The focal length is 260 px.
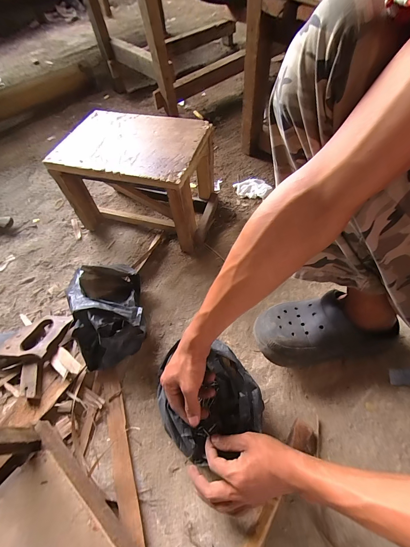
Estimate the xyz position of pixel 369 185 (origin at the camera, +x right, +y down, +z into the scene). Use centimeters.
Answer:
(14.2, -7.6, 22.1)

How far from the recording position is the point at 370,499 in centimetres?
26.1

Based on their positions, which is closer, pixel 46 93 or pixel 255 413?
pixel 255 413

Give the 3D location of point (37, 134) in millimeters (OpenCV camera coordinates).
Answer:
(-626, -521, 956)

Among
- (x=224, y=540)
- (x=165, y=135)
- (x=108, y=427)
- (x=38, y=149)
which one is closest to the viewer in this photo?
(x=224, y=540)

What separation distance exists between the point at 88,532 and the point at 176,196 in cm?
53.0

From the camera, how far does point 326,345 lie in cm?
44.0

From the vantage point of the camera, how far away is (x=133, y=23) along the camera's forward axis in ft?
5.078

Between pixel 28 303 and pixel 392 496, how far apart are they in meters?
0.735

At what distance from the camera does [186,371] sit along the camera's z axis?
375mm

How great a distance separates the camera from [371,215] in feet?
0.960

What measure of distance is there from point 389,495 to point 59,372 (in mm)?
530

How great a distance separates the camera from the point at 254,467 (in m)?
0.333

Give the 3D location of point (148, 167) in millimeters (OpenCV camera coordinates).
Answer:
(-112, -211, 508)

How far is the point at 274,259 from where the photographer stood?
0.931 feet

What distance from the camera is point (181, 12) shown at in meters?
1.834

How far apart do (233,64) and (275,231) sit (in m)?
1.024

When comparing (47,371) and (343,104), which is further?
(47,371)

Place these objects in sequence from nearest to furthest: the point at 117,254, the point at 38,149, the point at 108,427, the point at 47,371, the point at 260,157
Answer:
the point at 108,427, the point at 47,371, the point at 117,254, the point at 260,157, the point at 38,149

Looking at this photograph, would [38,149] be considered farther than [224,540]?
Yes

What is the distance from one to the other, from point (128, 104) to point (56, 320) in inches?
38.27

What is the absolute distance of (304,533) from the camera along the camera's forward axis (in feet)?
1.211

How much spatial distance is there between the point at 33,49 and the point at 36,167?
99.5cm
